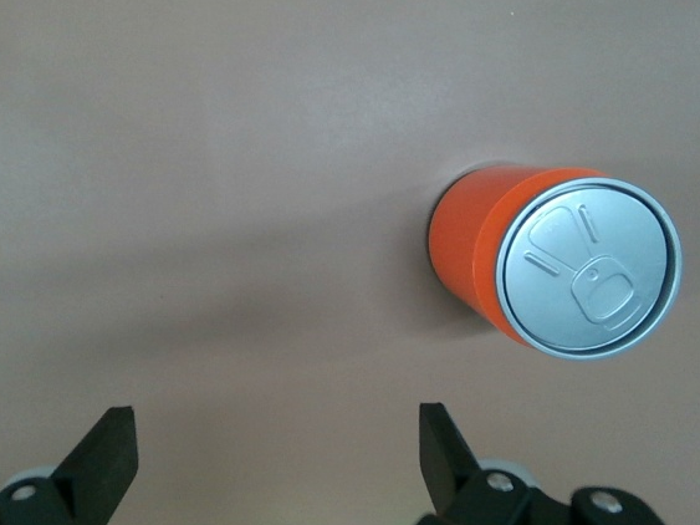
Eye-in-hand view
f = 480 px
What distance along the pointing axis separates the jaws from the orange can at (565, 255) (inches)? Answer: 10.1
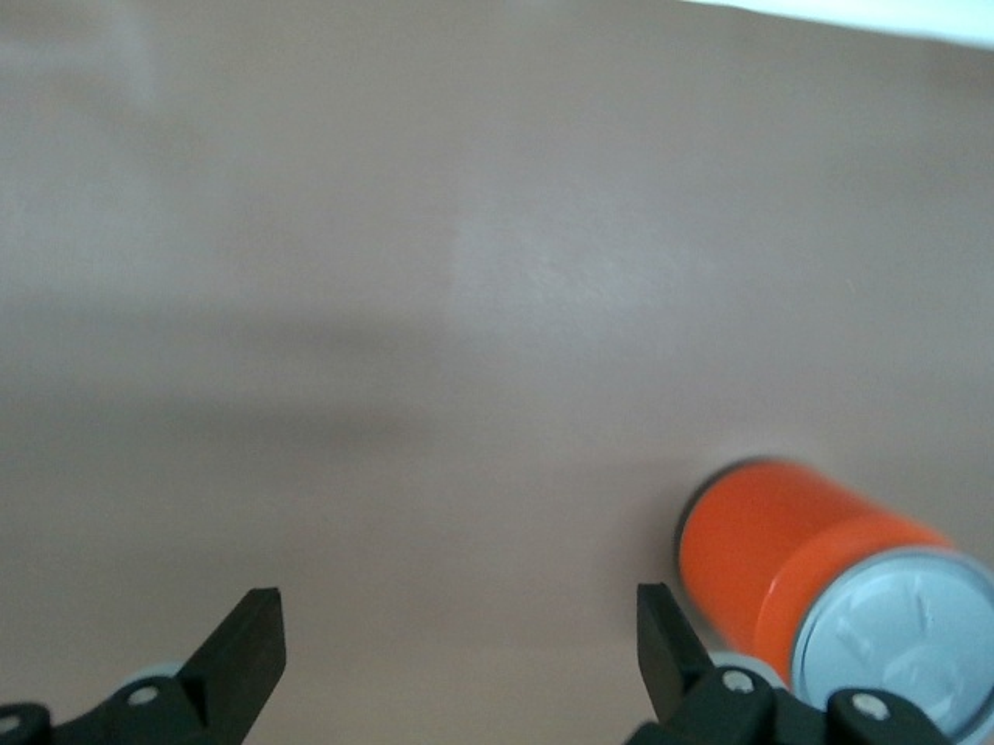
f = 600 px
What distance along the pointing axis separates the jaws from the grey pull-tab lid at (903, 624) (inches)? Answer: 9.1
